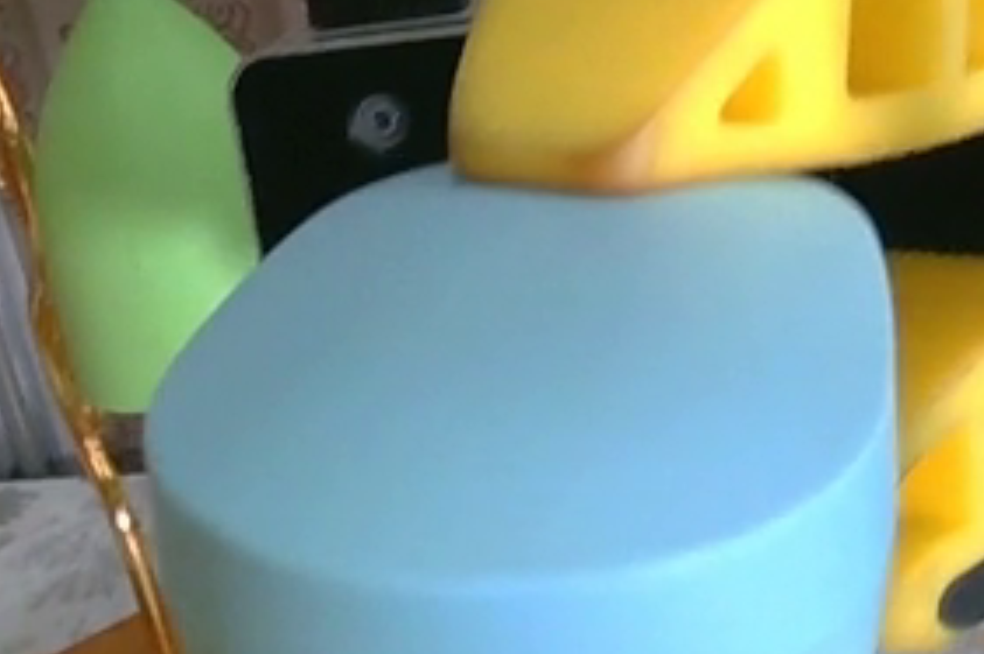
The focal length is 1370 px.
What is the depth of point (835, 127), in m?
0.10
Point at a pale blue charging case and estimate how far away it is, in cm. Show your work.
Location: (523, 466)
Edges: (155, 543), (891, 543)
Apparent span = 891 - 155 = 736 px
Physical span ≈ 3.6 cm
Depth = focal length * physical span / apparent span = 1370 * 3.6 / 736 = 6.7 cm
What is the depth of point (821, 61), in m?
0.10
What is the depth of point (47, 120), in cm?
37.1
